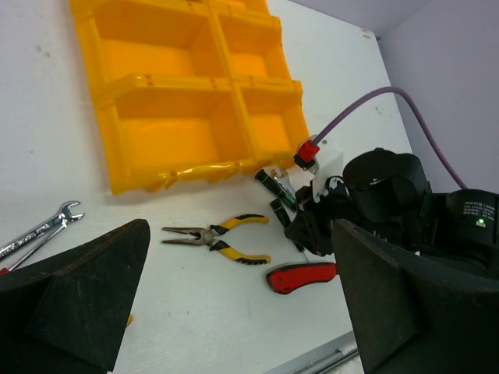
1. Going to the red utility knife seen at (x=288, y=278) after the silver wrench seen at (x=59, y=221), would the gripper head right or left?
right
2. If the red utility knife seen at (x=288, y=278) and the silver wrench seen at (x=59, y=221) were swept rightward together in the camera's view, which of the silver wrench seen at (x=59, y=221) or the red utility knife seen at (x=288, y=278) would be at the back, liable to be bumped from behind?
the silver wrench
